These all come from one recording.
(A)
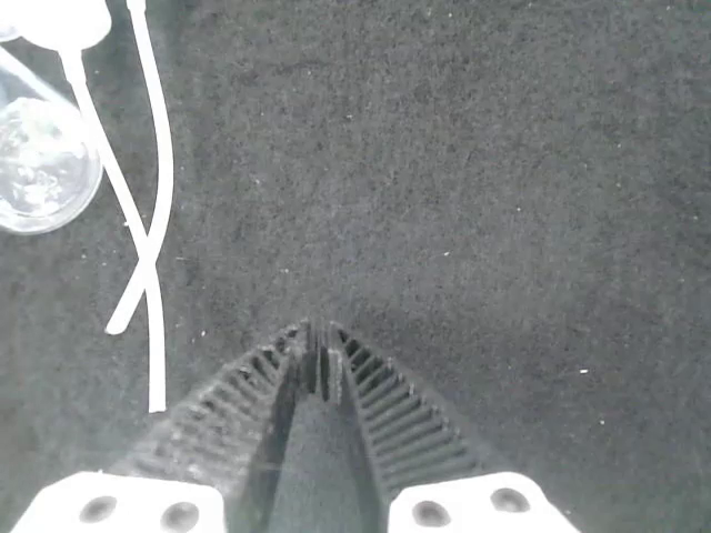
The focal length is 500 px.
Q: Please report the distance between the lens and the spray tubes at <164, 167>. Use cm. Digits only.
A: 18
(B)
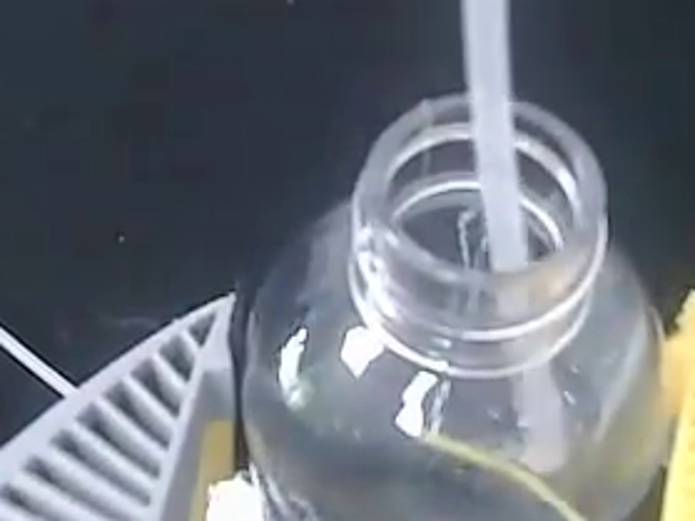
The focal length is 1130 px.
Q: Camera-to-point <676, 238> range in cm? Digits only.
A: 31
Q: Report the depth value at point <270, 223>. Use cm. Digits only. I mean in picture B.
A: 33
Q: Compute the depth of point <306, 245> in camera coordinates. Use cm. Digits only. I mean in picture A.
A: 18
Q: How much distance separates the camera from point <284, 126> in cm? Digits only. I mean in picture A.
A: 18
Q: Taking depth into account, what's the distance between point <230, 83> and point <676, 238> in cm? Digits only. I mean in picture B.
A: 15
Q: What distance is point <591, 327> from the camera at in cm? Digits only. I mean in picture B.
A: 11
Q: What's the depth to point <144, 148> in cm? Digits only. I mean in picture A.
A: 18
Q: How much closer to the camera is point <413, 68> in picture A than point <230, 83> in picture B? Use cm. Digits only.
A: 19
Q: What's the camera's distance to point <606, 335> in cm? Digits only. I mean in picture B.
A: 12
